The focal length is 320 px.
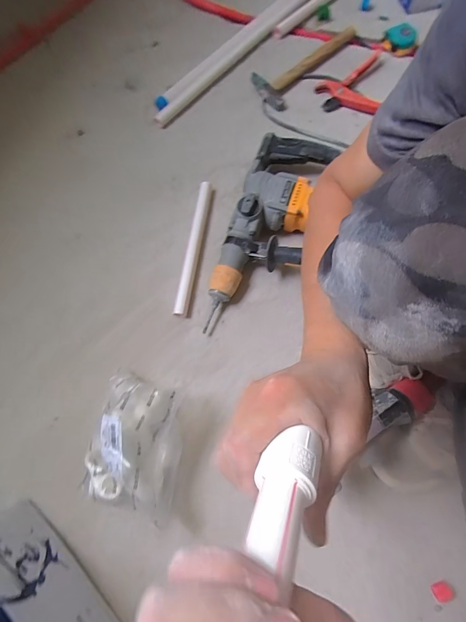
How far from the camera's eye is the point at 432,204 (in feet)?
0.45

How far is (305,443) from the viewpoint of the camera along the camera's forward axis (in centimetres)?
19.3

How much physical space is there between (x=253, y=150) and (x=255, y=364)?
1.604 ft

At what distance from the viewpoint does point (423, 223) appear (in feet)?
0.46

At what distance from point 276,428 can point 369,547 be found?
49.1 cm

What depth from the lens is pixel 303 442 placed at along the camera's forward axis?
0.634 feet

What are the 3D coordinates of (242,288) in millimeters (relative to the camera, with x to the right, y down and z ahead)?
(19, -44, 634)

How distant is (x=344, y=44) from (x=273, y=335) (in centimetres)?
79.7

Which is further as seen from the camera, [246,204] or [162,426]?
[246,204]

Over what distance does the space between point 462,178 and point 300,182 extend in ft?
1.69

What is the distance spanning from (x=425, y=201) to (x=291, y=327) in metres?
0.48

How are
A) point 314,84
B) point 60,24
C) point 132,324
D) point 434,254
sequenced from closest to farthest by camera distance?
point 434,254 < point 132,324 < point 314,84 < point 60,24

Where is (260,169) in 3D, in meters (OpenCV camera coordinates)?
(0.055, -0.285, 0.644)

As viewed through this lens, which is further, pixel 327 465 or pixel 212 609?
pixel 327 465

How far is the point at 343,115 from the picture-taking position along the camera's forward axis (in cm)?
76.1

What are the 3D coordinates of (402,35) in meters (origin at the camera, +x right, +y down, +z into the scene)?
(0.434, -0.703, 0.816)

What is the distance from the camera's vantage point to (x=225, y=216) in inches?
27.40

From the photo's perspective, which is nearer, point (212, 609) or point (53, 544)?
point (212, 609)

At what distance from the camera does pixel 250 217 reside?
598 millimetres

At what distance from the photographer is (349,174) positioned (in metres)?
0.33

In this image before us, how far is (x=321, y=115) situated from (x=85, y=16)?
734 mm

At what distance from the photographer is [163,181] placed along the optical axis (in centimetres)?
71.7

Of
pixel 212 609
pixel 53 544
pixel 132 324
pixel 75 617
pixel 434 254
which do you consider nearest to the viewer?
pixel 212 609
